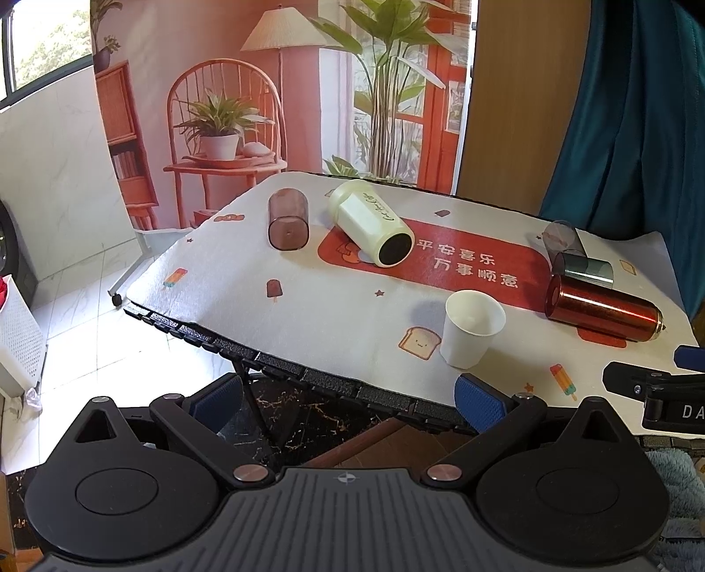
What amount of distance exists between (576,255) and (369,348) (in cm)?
34.5

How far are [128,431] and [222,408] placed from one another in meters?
0.049

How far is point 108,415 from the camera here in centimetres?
7.2

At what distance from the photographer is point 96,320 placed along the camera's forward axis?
1036 millimetres

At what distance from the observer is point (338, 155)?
87.2cm

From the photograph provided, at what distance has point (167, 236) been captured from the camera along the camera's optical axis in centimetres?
115.7

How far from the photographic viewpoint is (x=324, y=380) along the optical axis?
0.333 metres

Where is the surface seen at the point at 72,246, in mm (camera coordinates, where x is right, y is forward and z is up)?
(-1465, 1266, 278)

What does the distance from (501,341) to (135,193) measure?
127.6cm

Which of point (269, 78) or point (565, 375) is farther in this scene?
point (269, 78)

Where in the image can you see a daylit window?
(44, 44)

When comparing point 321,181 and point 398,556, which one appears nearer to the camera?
point 398,556

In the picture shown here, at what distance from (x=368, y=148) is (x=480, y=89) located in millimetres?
349

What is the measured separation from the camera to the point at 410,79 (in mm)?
693

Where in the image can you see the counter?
(308, 308)

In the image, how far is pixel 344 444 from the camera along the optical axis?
0.761 metres

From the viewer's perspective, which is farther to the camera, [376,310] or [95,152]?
[95,152]

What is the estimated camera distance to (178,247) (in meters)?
0.505

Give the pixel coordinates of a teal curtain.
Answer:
(625, 110)

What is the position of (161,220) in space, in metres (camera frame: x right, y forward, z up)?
(-0.721, 1.093, 0.300)
